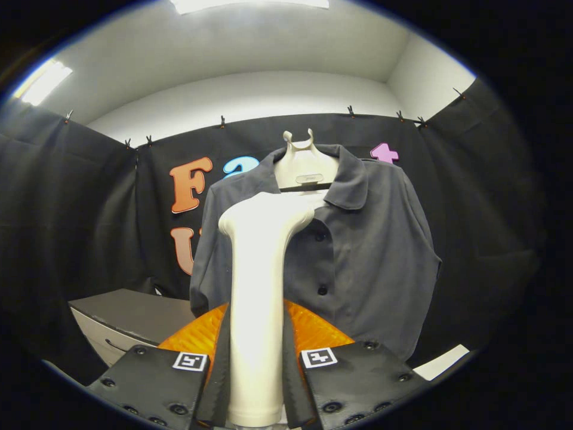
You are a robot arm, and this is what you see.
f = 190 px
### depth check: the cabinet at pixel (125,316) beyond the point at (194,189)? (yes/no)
no

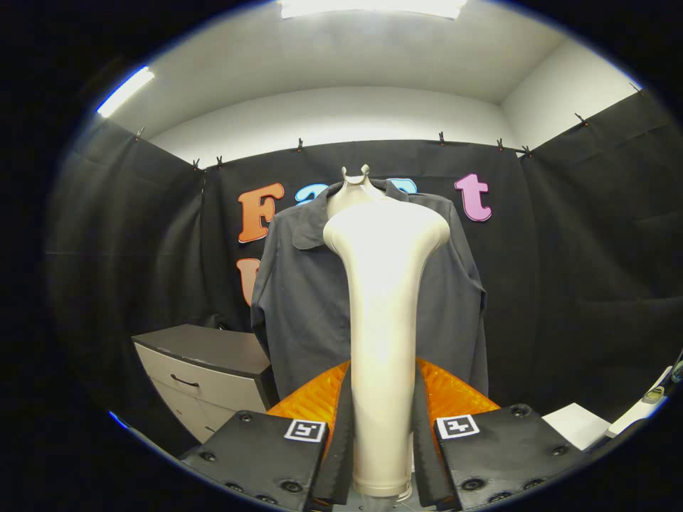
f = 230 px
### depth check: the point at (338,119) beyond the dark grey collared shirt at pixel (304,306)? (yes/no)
yes

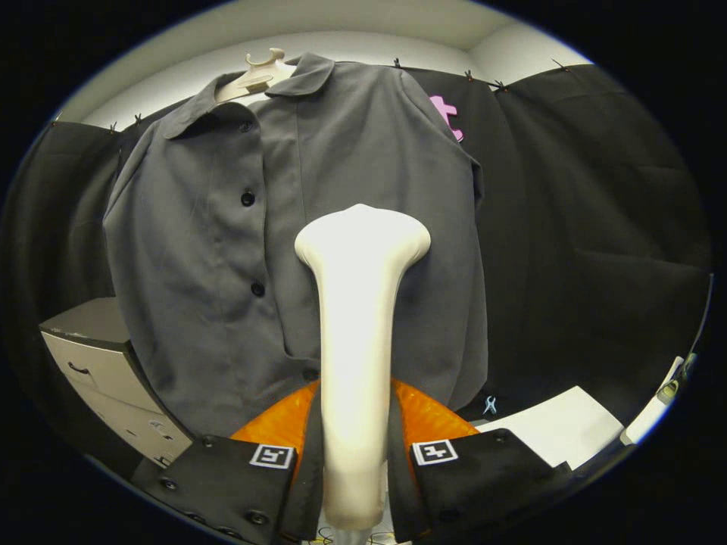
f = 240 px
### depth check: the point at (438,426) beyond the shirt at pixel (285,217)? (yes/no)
no

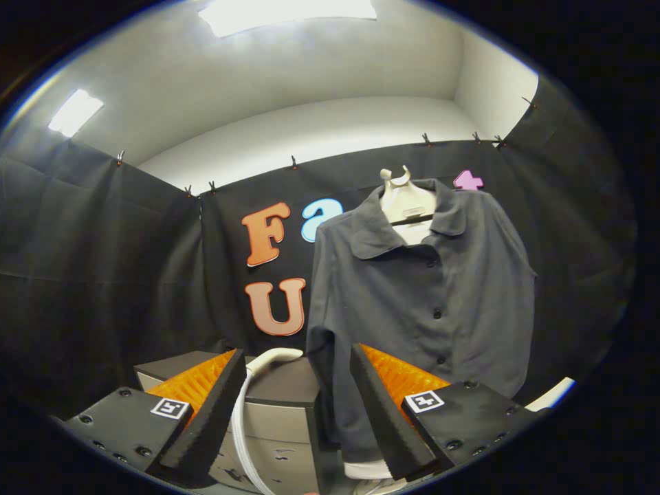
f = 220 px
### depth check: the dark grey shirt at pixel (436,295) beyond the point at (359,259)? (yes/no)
no

